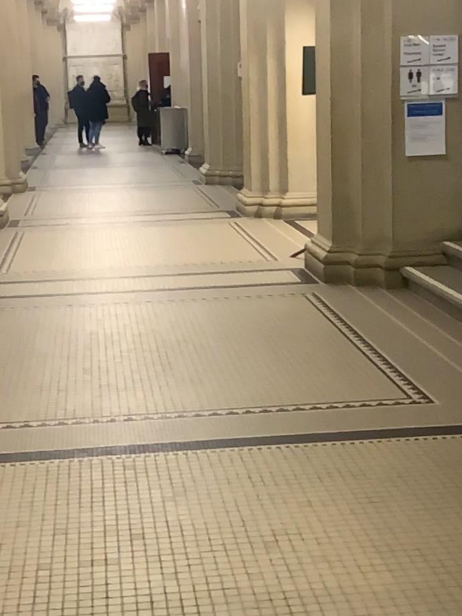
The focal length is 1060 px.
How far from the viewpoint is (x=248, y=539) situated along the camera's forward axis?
12.0 ft

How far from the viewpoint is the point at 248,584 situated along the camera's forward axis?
3350 millimetres

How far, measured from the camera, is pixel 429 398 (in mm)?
5023

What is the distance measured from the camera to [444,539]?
11.9ft

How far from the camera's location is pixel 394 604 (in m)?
3.22

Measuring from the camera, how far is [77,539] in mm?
3681
